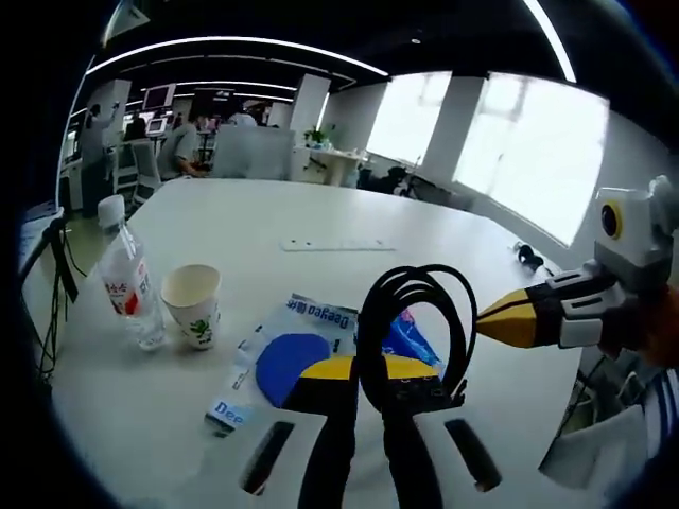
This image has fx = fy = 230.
Looking at the flat white strip @ [334, 245] and the spot at [504, 263], the camera sits closer to the flat white strip @ [334, 245].
The spot at [297, 145] appears at a camera distance of 9.7 ft.
The spot at [262, 103] lies at roughly 14.6 ft from the camera.
From the look of it, the spot at [507, 183] is 6.7 ft from the camera.
The picture puts the spot at [477, 370] at a depth of 0.9 ft.
Measured from the camera, the spot at [532, 177] is 5.8 ft away.
